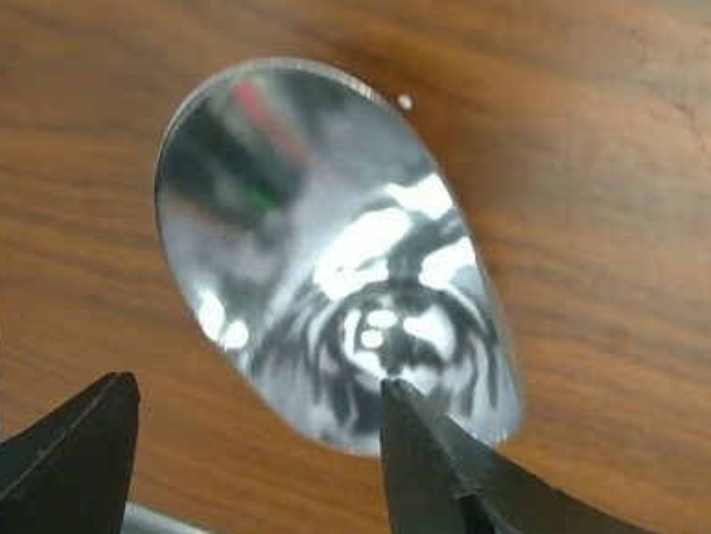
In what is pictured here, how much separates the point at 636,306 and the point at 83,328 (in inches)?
6.34

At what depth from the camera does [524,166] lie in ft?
0.552

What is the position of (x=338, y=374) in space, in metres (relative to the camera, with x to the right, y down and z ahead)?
(-0.005, 0.027, 0.182)

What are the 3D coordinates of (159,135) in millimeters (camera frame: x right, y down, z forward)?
(-51, -34, 183)

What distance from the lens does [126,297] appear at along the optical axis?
0.697ft

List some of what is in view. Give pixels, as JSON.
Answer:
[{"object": "metal scoop", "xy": [332, 266]}]

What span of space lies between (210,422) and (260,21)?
0.131 m

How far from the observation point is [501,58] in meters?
0.157

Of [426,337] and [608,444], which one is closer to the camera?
[426,337]

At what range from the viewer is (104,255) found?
20.6 centimetres

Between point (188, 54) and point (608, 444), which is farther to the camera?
point (608, 444)

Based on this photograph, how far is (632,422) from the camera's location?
0.200m

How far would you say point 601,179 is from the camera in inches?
6.56

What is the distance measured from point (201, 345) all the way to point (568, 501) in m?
0.148

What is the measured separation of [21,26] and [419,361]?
0.426 feet

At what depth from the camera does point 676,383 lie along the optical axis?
0.625 ft

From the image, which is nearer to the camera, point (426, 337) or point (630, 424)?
point (426, 337)

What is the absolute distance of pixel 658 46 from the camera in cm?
15.0
